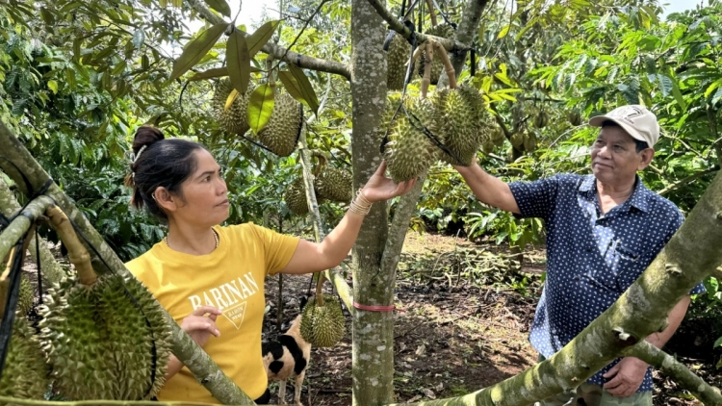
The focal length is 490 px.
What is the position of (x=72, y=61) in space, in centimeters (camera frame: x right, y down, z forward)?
(-162, -80, 277)

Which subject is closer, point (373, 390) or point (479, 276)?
point (373, 390)

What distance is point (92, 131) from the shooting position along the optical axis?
3014 mm

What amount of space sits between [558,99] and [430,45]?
4.76 meters

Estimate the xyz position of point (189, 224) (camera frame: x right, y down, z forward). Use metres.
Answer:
(-0.48, 0.06, 1.37)

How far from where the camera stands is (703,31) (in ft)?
7.34

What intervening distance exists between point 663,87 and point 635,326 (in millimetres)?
1688

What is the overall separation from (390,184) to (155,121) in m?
1.34

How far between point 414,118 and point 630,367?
1126mm

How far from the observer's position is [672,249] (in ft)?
2.10

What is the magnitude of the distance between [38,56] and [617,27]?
4.13 m

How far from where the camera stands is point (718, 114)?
7.55ft

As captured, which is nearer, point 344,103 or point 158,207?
point 158,207

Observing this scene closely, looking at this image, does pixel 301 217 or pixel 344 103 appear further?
pixel 344 103

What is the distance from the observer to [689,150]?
103 inches

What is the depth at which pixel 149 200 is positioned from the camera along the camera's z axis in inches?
57.1

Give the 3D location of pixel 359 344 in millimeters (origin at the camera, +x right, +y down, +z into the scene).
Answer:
(-5, 507, 1757)

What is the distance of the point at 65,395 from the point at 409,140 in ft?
2.91

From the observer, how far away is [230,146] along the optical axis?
8.84ft

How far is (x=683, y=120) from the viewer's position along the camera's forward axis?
8.41 ft

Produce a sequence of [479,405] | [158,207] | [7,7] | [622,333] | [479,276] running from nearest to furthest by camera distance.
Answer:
[622,333] < [479,405] < [158,207] < [7,7] < [479,276]

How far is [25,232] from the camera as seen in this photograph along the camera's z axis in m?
0.48

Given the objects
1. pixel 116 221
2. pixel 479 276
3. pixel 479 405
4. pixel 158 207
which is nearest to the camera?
pixel 479 405
